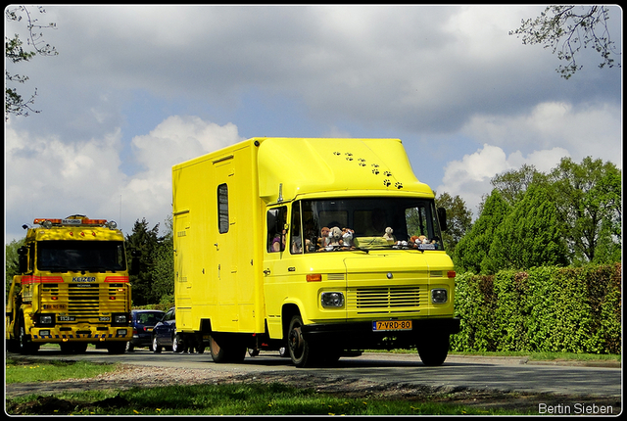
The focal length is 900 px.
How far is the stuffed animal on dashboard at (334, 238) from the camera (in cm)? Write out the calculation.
Endpoints: (335, 225), (334, 249)
True span: about 38.2 cm
Span in the image = sqrt((335 - 334)^2 + (249 - 225)^2) = 24 px
Depth = focal length * true span / span in the image = 900 * 38.2 / 24 = 1432.5 cm
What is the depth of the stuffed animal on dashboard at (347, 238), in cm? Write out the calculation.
Endpoints: (347, 228), (348, 249)
True span: about 35.6 cm
Span in the image = sqrt((348 - 347)^2 + (249 - 228)^2) = 21 px
Depth = focal length * true span / span in the image = 900 * 35.6 / 21 = 1525.7 cm
